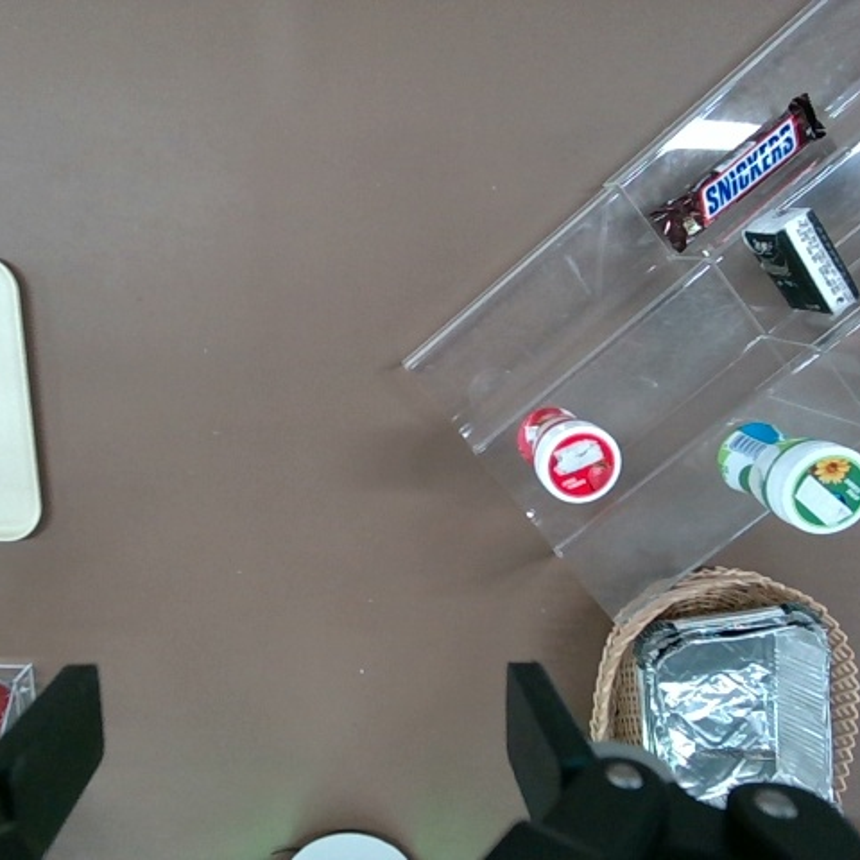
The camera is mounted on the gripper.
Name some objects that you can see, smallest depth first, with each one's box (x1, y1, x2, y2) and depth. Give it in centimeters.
- white plastic bottle: [516, 407, 622, 503]; 42.9 cm
- clear plastic bin: [407, 190, 690, 453]; 58.1 cm
- wicker basket: [589, 568, 860, 799]; 61.6 cm

